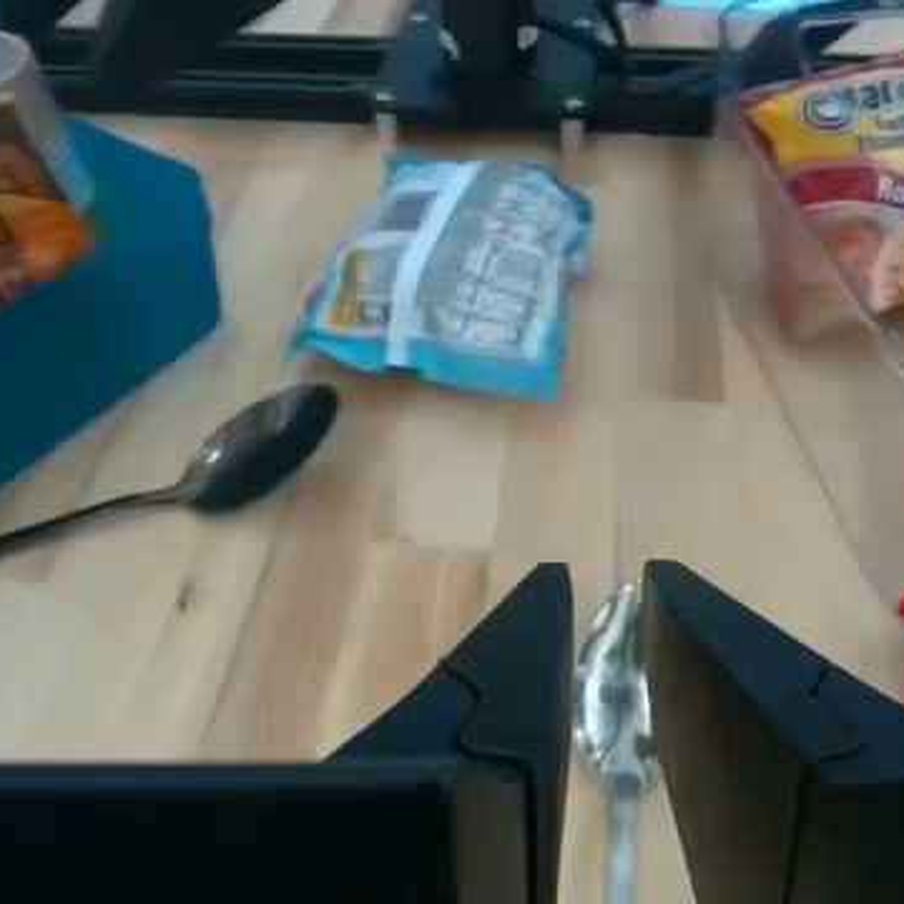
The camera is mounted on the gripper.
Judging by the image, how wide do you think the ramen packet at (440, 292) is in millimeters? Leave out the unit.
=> 96
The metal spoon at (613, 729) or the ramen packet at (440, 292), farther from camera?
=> ramen packet
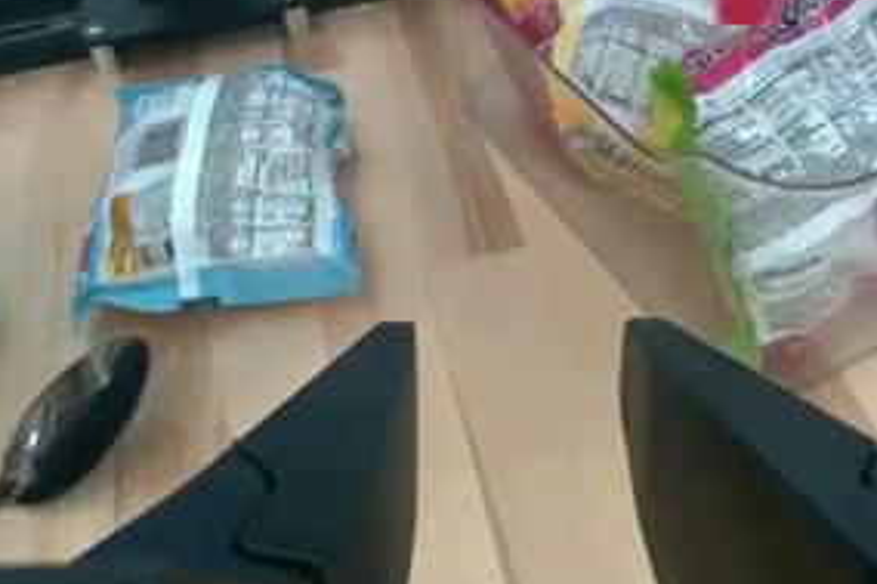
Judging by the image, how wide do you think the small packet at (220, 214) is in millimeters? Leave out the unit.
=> 98
